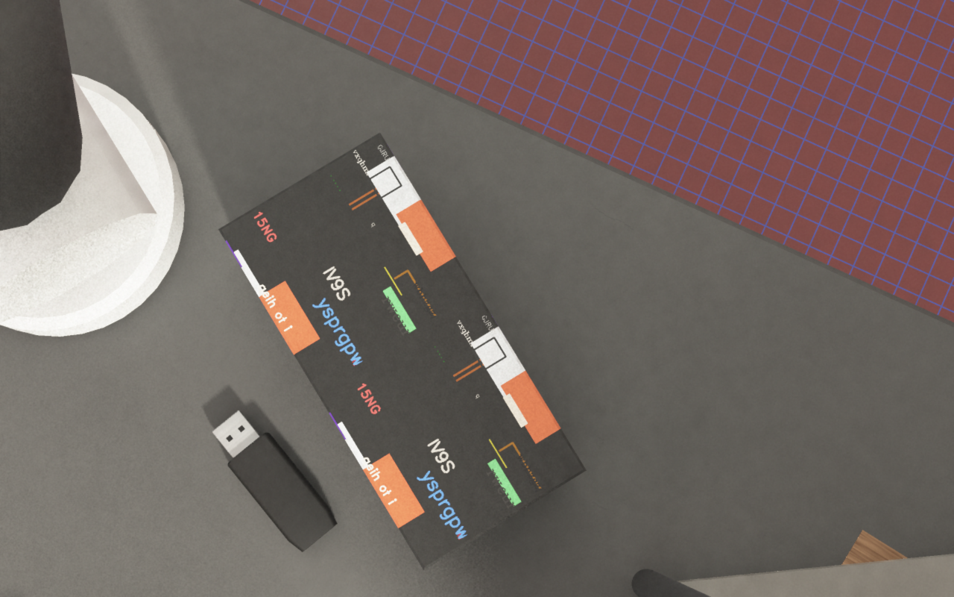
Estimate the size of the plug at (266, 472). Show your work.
Physical span ≈ 5.2 cm
Edges: (225, 421), (319, 538)
Apparent span = √((319 − 225)² + (538 − 421)²) = 150 px
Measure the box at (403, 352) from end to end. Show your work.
Physical span ≈ 12.3 cm
Edges: (299, 181), (505, 520)
Apparent span = √((505 − 299)² + (520 − 181)²) = 397 px
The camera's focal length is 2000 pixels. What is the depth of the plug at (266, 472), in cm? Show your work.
Distance = focal length × physical span / apparent span = 2000 × 5.2 / 150 = 69.3 cm
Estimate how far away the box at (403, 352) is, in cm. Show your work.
Distance = focal length × physical span / apparent span = 2000 × 12.3 / 397 = 62.0 cm
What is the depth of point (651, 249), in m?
0.71
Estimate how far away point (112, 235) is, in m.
0.60
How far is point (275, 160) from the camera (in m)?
0.71
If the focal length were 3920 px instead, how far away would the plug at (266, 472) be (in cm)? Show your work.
Distance = focal length × physical span / apparent span = 3920 × 5.2 / 150 = 135.9 cm
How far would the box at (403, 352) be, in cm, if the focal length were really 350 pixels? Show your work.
Distance = focal length × physical span / apparent span = 350 × 12.3 / 397 = 10.8 cm
